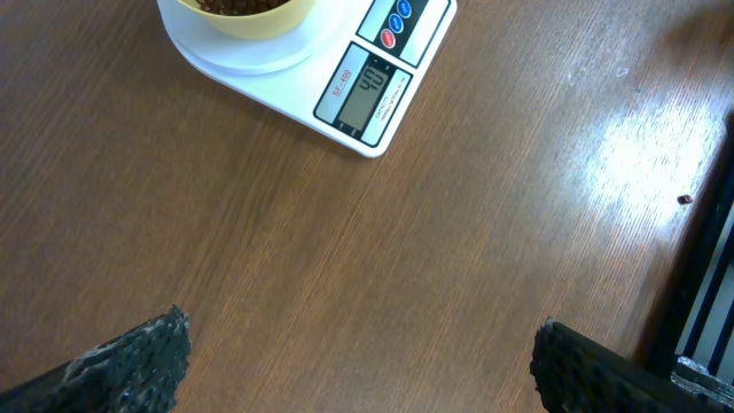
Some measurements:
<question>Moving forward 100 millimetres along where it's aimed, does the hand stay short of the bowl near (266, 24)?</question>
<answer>yep</answer>
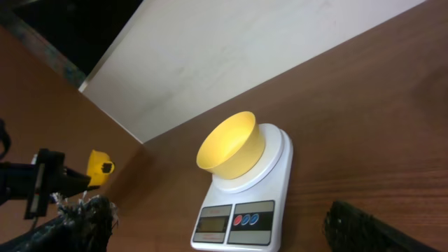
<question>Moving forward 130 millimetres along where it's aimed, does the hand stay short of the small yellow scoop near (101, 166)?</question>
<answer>yep</answer>
